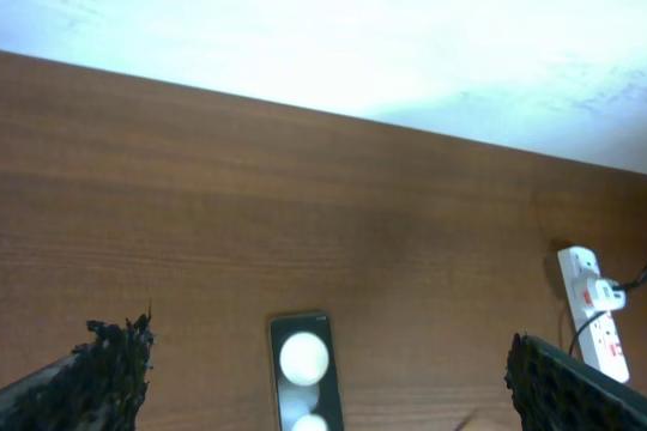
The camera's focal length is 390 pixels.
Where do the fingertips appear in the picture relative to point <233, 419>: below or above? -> Above
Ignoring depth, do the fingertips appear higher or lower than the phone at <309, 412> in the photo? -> Higher
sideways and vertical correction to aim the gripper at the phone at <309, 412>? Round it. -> Left 3 cm and down 30 cm
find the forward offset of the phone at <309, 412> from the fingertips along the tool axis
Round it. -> 21 cm
